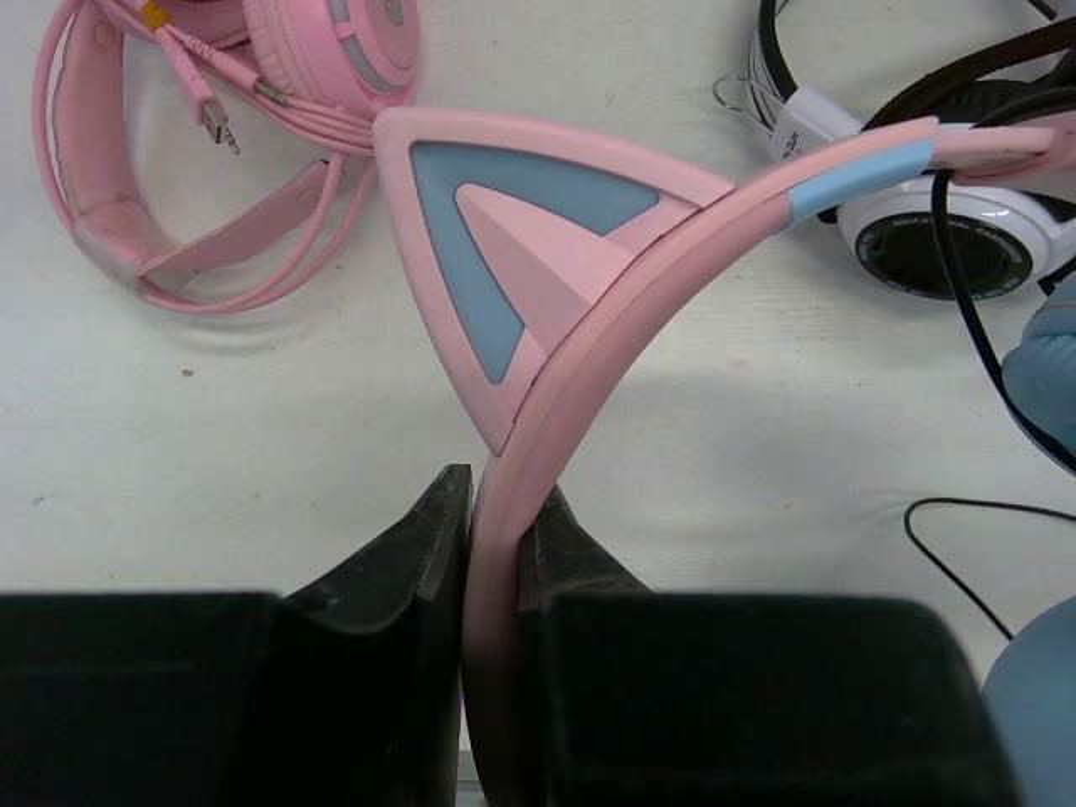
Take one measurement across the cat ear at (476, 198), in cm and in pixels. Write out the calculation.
Physical size ≈ 4.0 cm
Endpoints: (382, 115), (594, 302)
Size in pixels = √((594 − 382)² + (302 − 115)²) = 283 px
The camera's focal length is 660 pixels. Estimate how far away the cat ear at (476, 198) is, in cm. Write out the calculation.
Distance = focal length × physical size ÷ size in pixels = 660 × 4.0 ÷ 283 = 9.3 cm
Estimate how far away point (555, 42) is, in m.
0.348
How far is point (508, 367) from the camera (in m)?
0.100
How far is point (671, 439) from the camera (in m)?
0.344
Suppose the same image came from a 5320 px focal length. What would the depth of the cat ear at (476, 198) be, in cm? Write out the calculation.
Distance = focal length × physical size ÷ size in pixels = 5320 × 4.0 ÷ 283 = 75.2 cm
